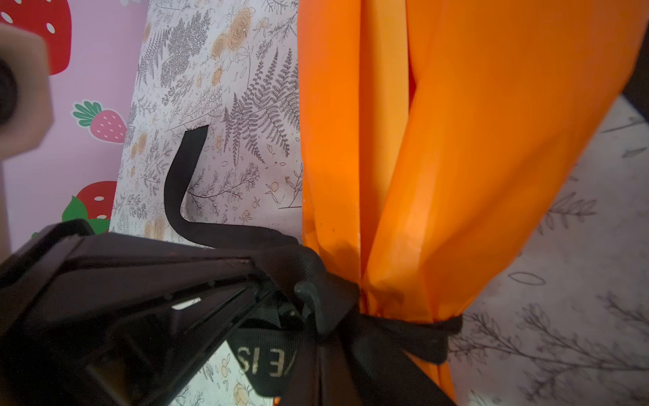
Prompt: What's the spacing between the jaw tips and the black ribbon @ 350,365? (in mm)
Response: approx 28 mm

